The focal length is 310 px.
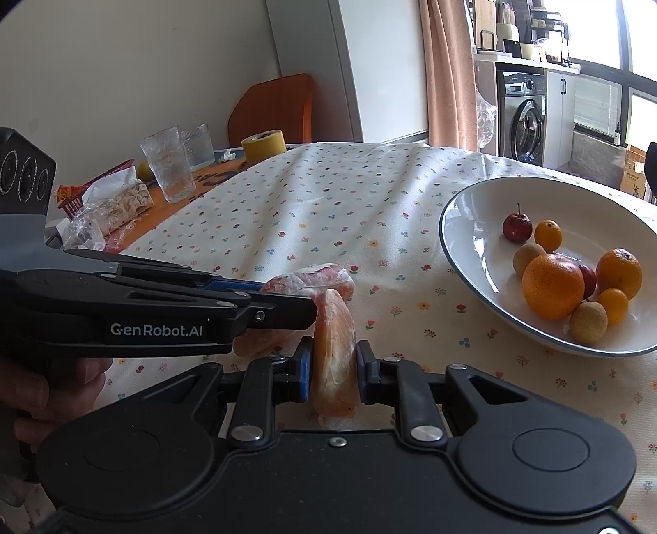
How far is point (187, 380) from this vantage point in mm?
78

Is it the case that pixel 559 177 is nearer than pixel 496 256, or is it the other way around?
pixel 496 256

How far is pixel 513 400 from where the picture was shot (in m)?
0.07

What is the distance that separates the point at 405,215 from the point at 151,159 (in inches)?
16.91

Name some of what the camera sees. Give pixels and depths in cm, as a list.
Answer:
- flower-print tablecloth (328, 197): 35.9 cm
- small red apple (516, 226): 22.0 cm
- crumpled tissue pack (119, 197): 44.5 cm

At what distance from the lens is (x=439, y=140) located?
3.650 ft

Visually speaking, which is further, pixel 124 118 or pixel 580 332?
pixel 124 118

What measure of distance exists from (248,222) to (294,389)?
28.5 centimetres

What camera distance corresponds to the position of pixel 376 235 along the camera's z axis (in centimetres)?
26.6

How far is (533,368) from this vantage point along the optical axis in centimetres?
14.6

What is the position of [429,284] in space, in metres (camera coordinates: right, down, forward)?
(0.067, 0.009, 0.216)

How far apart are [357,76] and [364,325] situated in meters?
0.94

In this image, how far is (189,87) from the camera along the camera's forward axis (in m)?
1.02

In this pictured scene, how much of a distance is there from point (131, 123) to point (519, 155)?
1992 millimetres

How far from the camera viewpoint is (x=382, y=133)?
1.01m

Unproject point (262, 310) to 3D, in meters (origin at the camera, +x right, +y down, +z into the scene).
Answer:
(-0.036, 0.019, 0.144)

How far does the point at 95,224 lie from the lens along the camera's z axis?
0.40 metres

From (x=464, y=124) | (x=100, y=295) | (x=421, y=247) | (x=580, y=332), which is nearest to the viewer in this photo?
(x=100, y=295)
